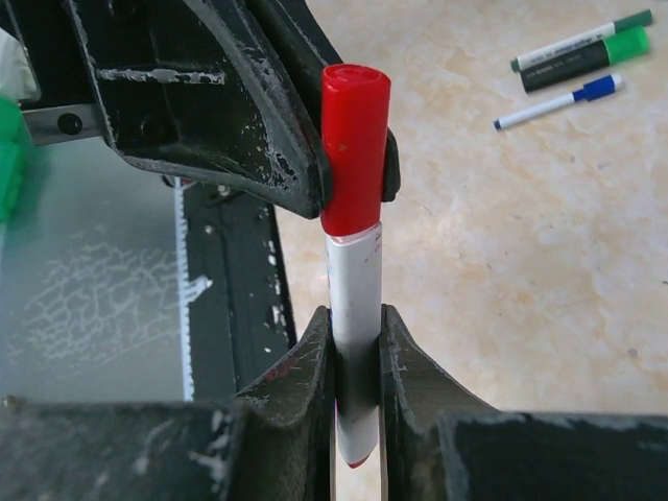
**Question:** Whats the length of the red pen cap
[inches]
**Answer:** 1.3 inches

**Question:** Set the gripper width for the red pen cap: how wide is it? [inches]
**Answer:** 0.4 inches

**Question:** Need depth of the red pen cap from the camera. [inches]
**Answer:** 3.0 inches

